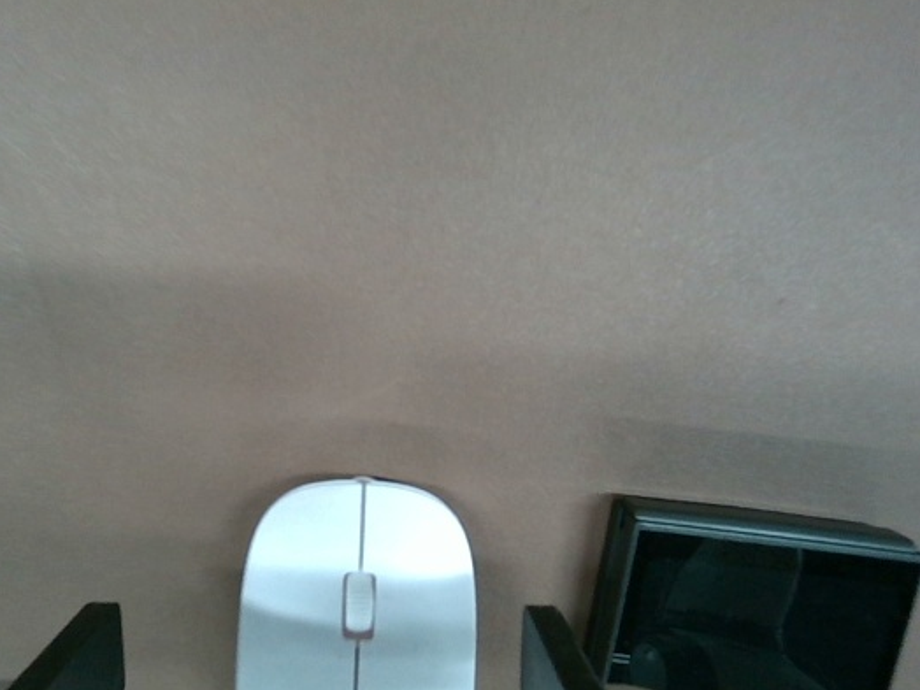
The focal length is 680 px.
Coming at the white mouse located at (x=353, y=652) from the same side as the phone located at (x=754, y=624): is that the right or left in the camera image?
Right.
Sweeping your gaze from the left side of the picture, which of the phone located at (x=754, y=624) or the white mouse located at (x=353, y=652) would you notice later?
The phone.
